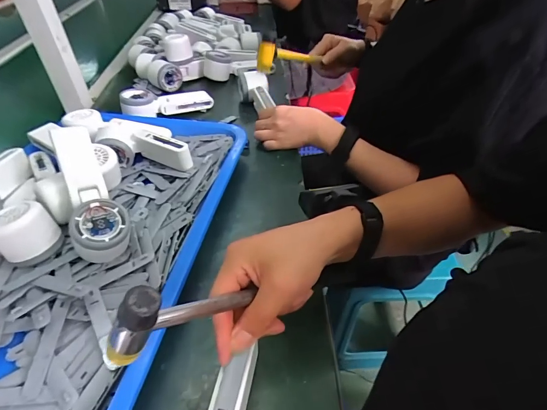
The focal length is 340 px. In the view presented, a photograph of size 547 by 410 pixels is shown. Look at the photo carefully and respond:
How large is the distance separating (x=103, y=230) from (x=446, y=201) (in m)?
0.373

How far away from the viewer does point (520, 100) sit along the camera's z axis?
0.414m

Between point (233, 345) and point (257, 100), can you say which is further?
point (257, 100)

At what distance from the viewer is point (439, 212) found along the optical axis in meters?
0.375

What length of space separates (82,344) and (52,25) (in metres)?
0.555

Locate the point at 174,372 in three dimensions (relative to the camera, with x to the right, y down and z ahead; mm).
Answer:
(-92, 155, 316)

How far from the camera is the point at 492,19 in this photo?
0.403 m

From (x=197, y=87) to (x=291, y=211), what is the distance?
470mm

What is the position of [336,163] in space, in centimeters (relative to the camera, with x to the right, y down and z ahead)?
(9.9, -6.6, 53.6)

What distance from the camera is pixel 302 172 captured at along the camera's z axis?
1.737 ft

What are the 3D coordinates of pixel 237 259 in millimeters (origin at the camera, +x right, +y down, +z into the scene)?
(-30, 45, 280)

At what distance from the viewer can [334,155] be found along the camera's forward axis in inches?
21.15

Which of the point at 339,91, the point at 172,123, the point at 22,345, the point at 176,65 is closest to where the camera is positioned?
the point at 22,345

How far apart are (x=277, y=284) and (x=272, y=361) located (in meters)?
0.103

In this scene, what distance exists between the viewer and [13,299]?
1.125ft

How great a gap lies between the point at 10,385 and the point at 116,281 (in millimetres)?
118

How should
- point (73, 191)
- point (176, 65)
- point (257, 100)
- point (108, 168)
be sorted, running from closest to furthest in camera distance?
point (73, 191), point (108, 168), point (257, 100), point (176, 65)

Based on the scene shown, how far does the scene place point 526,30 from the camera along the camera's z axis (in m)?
0.378

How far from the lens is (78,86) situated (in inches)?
25.98

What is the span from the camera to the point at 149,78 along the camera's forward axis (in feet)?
2.495

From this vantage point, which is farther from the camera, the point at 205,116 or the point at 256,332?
the point at 205,116

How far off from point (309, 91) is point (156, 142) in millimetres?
991

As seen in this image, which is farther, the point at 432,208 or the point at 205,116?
the point at 205,116
